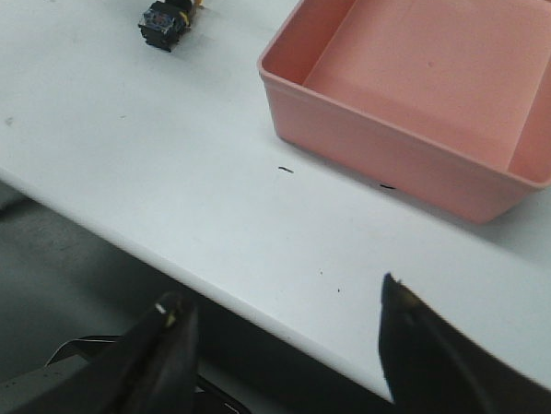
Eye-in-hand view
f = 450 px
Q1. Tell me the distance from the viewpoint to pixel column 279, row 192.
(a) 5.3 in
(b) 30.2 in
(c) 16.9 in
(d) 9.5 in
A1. c

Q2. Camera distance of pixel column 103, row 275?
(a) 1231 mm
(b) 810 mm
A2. a

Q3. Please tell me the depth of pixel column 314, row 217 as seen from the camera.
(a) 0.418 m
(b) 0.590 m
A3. a

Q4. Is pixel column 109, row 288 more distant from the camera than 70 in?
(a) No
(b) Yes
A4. a

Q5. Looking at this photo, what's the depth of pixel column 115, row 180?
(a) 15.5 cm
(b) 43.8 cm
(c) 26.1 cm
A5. b

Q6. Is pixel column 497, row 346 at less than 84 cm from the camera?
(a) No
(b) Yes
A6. b

